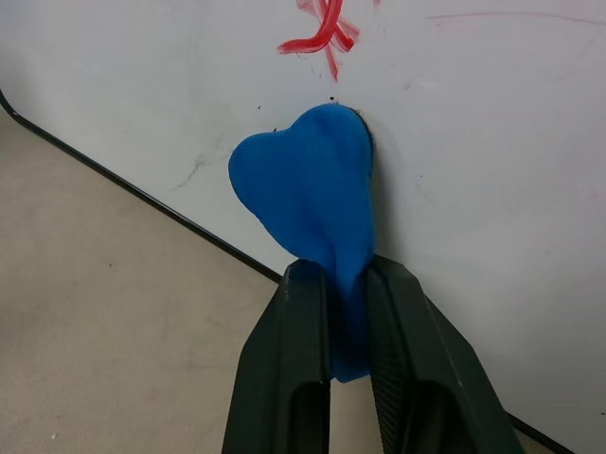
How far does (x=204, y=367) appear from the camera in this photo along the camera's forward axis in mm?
130

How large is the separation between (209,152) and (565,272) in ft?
0.348

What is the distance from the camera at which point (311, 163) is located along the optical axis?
8.7 centimetres

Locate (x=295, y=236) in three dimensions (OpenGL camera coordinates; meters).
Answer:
(-0.001, -0.003, -0.092)

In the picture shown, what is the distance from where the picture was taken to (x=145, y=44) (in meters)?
0.110

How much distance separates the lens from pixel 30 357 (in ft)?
0.421

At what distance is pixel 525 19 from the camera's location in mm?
68

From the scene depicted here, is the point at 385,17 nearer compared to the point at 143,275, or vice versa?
the point at 385,17

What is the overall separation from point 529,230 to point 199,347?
0.358 ft

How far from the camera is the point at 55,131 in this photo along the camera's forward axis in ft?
0.515

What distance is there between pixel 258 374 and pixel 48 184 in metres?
0.138

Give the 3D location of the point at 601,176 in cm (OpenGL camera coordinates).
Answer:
(6.2, 1.0, -7.5)

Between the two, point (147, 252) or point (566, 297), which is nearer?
point (566, 297)

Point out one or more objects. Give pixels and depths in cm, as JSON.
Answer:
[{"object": "eraser", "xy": [312, 181], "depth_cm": 8.8}]

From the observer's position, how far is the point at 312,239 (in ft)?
0.296

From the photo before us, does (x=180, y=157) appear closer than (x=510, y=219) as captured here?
No

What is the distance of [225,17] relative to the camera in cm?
9.5
